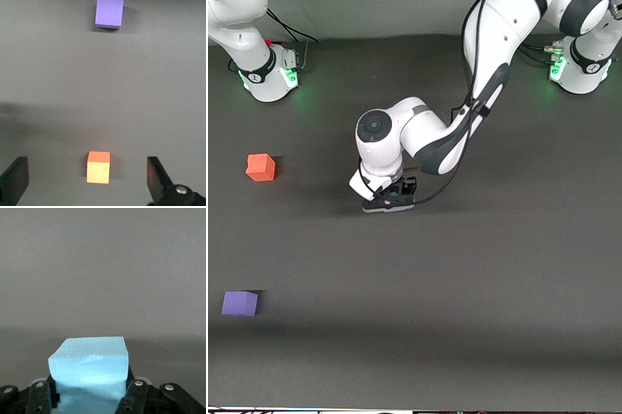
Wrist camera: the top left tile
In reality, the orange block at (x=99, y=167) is 6.0 cm wide.
